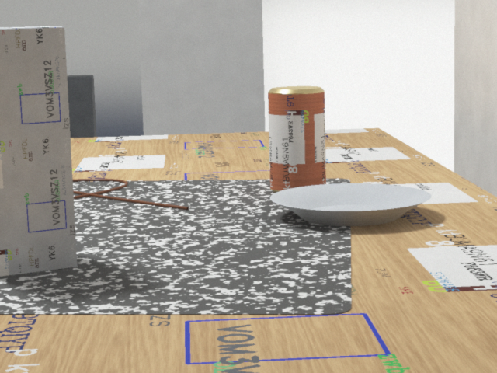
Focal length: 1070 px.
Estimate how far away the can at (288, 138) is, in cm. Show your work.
Real span ~ 6.5 cm
Opposite edges: (269, 139), (324, 138)
Apparent span = sqrt((324 - 269)**2 + (139 - 138)**2) = 55 px
Depth = focal length * real span / apparent span = 1070 * 6.5 / 55 = 126.5 cm
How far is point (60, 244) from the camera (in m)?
0.901
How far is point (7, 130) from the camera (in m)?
0.869
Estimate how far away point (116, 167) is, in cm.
150.9
